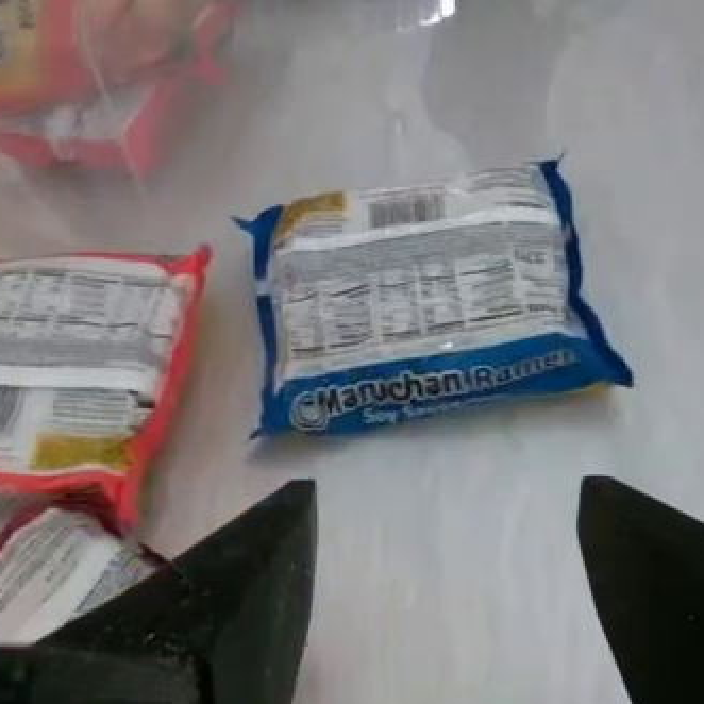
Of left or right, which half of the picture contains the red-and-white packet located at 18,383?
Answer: left
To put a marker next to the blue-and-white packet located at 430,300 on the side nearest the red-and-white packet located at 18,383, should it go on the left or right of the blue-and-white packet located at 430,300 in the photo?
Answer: left
